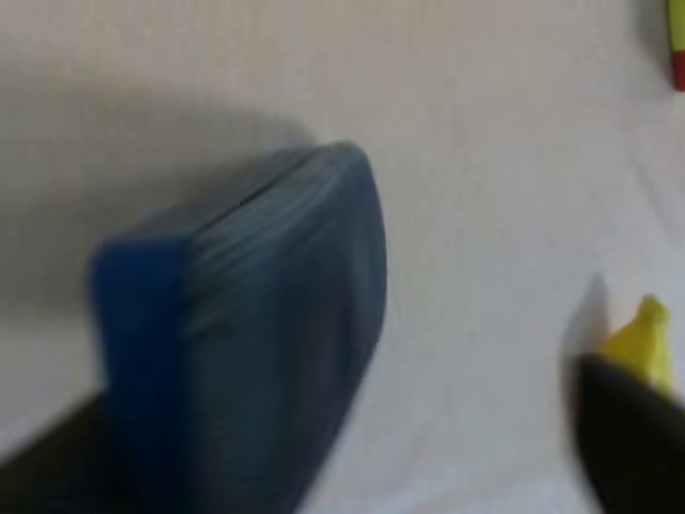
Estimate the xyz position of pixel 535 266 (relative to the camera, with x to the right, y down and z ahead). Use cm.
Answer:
(7.2, 0.3, 25.0)

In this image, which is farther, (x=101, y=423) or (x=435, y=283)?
(x=435, y=283)

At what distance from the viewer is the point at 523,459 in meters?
0.27

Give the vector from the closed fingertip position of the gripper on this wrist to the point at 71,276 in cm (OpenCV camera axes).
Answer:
(-7.0, -2.3, 3.9)

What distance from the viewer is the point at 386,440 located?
22.6cm

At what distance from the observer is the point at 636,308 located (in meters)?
0.29

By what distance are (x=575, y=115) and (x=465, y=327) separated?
0.09 metres

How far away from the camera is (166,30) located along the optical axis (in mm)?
159

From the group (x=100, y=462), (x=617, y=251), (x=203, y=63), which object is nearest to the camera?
(x=100, y=462)

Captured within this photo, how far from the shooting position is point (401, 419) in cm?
22.8

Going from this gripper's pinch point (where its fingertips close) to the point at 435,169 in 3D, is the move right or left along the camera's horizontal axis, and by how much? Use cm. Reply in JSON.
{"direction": "right", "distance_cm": 2.6}

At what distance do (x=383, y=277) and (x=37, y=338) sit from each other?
0.10 m

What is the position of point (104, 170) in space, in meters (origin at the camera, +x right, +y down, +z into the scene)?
(-0.058, -0.021, 0.158)

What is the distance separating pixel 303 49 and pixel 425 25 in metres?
0.04

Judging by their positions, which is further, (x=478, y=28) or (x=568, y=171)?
(x=568, y=171)

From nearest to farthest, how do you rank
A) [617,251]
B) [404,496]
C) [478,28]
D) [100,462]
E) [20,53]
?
[100,462] → [20,53] → [478,28] → [404,496] → [617,251]

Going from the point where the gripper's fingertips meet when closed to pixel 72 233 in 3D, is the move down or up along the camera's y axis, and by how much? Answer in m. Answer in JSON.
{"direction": "up", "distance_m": 0.034}

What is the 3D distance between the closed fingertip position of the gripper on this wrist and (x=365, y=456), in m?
0.11

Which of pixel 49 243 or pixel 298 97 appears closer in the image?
pixel 49 243

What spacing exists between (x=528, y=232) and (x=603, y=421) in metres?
0.13

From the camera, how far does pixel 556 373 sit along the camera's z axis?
0.27 m

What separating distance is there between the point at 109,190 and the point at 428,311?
0.11m

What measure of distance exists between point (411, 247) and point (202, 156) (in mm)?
77

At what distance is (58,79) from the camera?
14.9 cm

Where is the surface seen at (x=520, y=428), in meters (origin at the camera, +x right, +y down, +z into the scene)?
(0.070, 0.069, 0.265)

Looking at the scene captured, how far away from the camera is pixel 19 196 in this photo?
150mm

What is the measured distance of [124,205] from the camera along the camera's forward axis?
163mm
